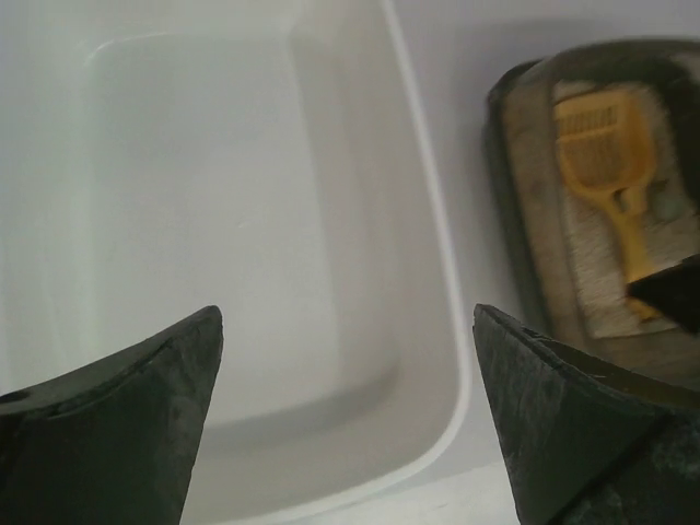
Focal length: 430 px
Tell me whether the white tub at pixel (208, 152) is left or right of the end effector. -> left
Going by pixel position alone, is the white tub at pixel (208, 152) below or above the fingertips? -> above
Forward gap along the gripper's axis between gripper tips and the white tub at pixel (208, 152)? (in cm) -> 26.9 cm
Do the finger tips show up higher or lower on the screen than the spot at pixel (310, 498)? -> higher
